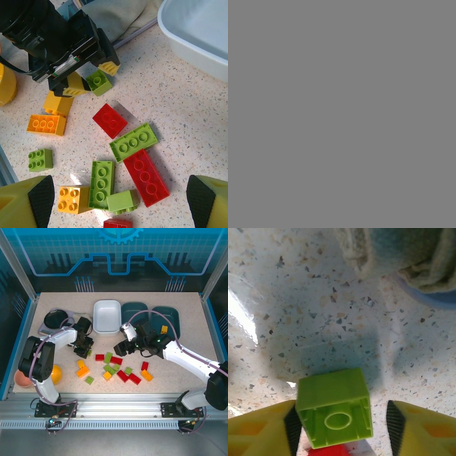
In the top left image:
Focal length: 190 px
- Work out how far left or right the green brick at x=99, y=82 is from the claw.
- left: 3.1 centimeters
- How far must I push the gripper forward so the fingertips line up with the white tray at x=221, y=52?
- about 21.0 centimeters
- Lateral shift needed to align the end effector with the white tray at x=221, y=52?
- right: 14.7 centimeters
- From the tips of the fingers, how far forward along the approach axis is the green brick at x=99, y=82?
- about 22.4 centimeters
